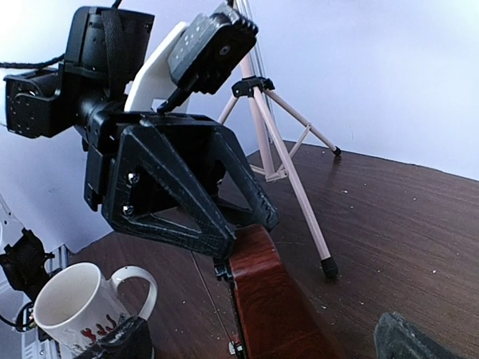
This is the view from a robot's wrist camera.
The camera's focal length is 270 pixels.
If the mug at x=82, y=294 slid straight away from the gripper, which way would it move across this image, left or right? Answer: left
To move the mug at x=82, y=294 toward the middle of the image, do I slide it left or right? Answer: right
